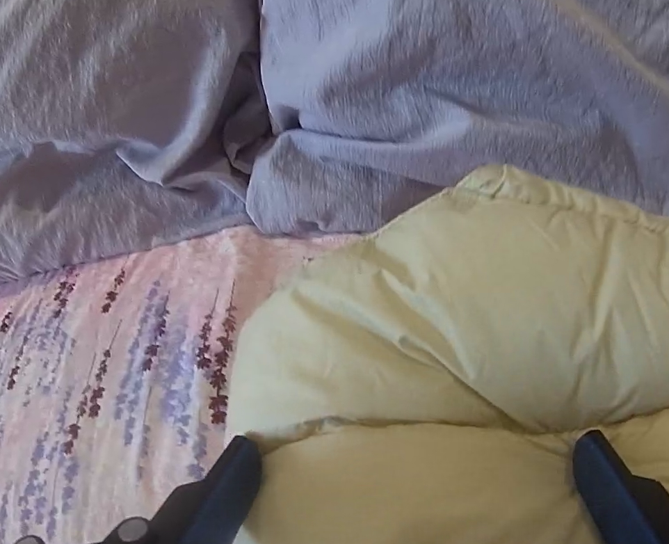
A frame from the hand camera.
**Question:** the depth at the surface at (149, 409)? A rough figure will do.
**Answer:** Around 21cm

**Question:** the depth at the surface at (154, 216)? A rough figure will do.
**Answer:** Around 29cm

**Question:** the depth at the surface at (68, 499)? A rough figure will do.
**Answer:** Around 17cm

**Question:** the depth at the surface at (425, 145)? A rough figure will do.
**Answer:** Around 23cm

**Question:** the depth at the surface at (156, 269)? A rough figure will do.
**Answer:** Around 28cm

